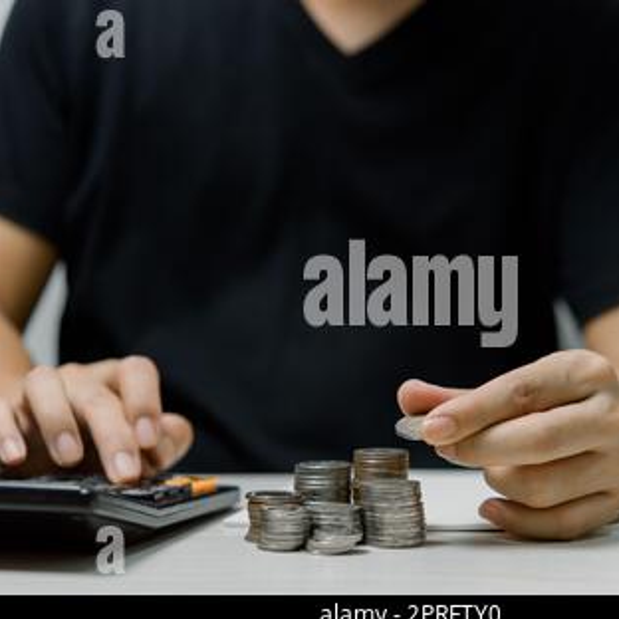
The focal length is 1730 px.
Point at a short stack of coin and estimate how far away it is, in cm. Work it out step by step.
Location: (391, 512)
Edge pixels: (373, 479), (411, 546)
Apparent size = sqrt((411 - 373)^2 + (546 - 479)^2) = 77 px
Real size ≈ 3.1 cm
Distance = focal length * real size / apparent size = 1730 * 3.1 / 77 = 69.6 cm
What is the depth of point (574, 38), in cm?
101.9
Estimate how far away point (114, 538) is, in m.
0.664
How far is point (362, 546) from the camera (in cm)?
69.4
